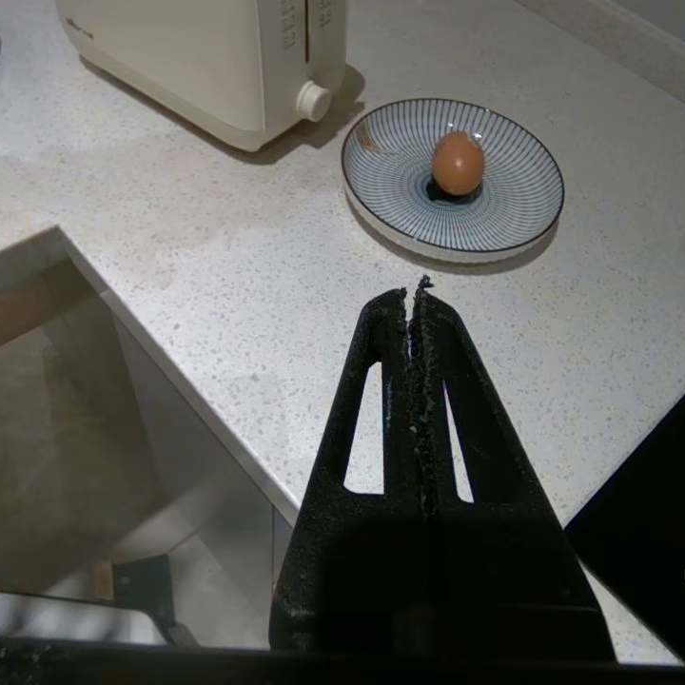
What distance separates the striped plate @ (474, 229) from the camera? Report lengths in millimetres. 488
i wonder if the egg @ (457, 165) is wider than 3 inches No
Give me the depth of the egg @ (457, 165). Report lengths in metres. 0.479
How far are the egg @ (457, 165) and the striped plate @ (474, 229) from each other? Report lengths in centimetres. 5.2
